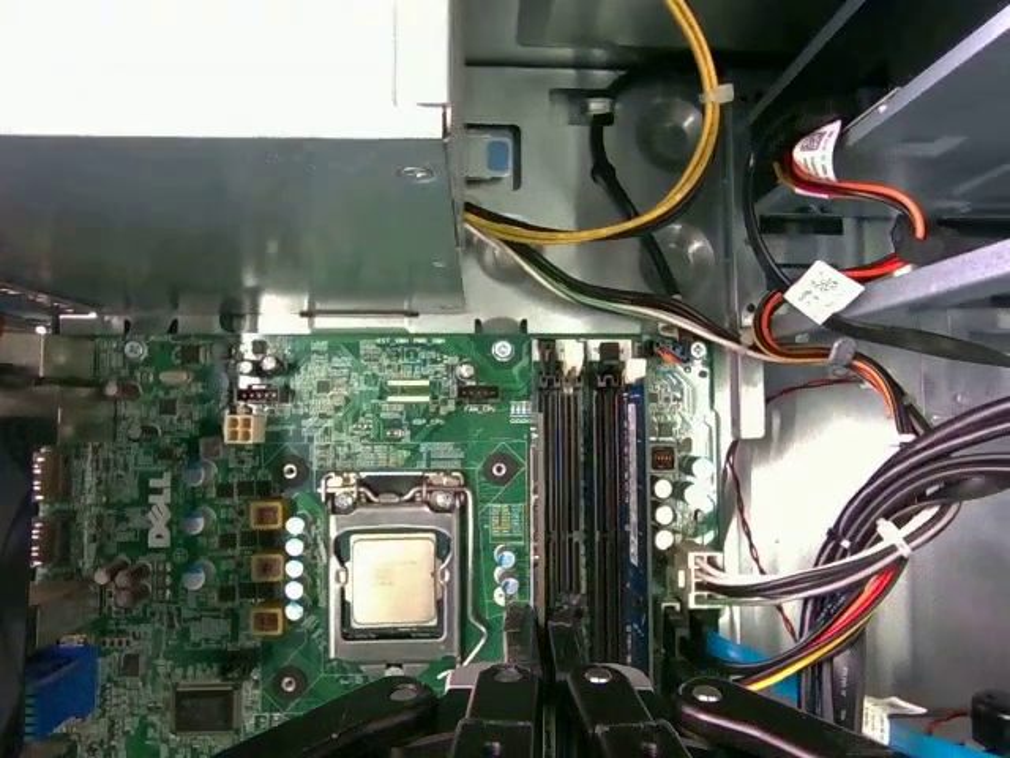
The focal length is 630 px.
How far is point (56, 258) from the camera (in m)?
0.153
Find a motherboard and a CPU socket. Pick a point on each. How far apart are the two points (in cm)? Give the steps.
Motherboard: at (300, 520), depth ≈ 21.6 cm
CPU socket: at (395, 520), depth ≈ 21.9 cm
Gap in the image plane ≈ 3.2 cm
Depth gap = 21.9 - 21.6 = 0.3 cm
Total distance = √(gap in the image plane² + depth gap²) = √(3.2² + 0.3²) = 3.2 cm
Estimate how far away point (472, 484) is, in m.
0.227
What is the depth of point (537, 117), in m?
0.246
